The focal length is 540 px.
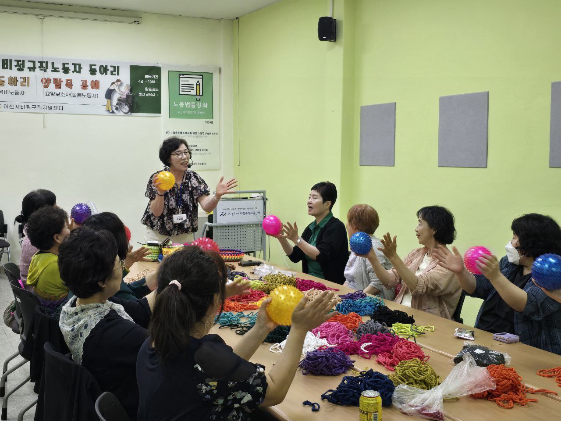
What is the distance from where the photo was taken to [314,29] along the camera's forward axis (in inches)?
237

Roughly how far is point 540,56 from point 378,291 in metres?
2.01

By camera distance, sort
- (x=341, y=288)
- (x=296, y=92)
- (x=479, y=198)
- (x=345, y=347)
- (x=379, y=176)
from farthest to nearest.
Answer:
(x=296, y=92) > (x=379, y=176) > (x=479, y=198) > (x=341, y=288) > (x=345, y=347)

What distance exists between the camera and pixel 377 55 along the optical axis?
208 inches

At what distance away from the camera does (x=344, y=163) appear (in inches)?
223

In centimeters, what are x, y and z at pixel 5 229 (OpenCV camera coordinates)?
(-333, 23, 655)

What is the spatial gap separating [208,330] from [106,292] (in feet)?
1.72

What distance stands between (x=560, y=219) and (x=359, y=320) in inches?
73.7

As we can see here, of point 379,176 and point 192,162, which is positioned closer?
point 379,176

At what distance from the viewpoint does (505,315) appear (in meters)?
2.81

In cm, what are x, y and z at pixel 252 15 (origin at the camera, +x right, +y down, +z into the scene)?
(-37, -259, 721)

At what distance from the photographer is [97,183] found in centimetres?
710

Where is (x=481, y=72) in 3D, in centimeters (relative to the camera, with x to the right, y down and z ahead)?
(158, -108, 426)

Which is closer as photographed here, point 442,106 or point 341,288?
point 341,288

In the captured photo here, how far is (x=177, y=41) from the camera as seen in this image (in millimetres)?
7391

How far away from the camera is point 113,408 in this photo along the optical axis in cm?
165

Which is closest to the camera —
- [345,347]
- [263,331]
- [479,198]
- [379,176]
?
[263,331]

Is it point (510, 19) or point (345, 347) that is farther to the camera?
point (510, 19)

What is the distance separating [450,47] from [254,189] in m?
3.64

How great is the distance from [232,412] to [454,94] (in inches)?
144

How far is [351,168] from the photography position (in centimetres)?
573

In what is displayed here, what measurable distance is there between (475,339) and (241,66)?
584 centimetres

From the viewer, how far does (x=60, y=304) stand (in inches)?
112
